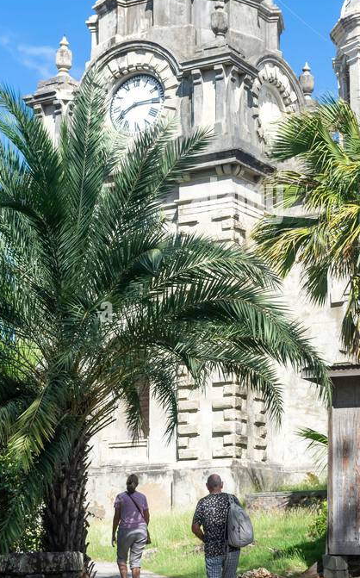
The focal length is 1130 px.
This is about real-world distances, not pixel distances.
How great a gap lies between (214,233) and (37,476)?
56.2 feet

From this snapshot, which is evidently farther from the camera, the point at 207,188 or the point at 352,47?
the point at 352,47

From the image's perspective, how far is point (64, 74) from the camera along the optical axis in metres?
34.3

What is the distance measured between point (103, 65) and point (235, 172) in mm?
6051

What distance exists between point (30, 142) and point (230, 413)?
1559 centimetres

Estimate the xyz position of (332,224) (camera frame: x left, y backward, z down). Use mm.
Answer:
(-2587, -19162, -1100)

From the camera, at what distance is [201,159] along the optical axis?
30.0 meters

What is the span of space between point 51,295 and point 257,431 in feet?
54.1

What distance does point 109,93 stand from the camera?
1309 inches

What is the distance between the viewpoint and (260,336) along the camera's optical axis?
14497mm

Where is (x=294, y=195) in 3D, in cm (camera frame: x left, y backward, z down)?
(-204, -2015, -168)

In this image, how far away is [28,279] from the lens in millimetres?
14229

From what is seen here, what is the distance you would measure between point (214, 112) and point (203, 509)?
63.2 feet

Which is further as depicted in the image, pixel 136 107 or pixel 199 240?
pixel 136 107

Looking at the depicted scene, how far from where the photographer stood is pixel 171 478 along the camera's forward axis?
2866 centimetres

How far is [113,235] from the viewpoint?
14.6 metres

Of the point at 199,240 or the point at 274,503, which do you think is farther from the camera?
the point at 274,503

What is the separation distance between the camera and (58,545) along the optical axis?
1471 cm

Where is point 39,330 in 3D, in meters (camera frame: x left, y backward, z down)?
(1.76, -14.30, 0.51)

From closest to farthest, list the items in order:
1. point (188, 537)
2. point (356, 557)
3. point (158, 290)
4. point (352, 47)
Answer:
1. point (158, 290)
2. point (356, 557)
3. point (188, 537)
4. point (352, 47)

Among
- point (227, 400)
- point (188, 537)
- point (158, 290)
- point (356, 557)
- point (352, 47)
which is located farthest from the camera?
point (352, 47)

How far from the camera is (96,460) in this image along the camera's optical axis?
3083 centimetres

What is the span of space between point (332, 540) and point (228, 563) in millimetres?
6152
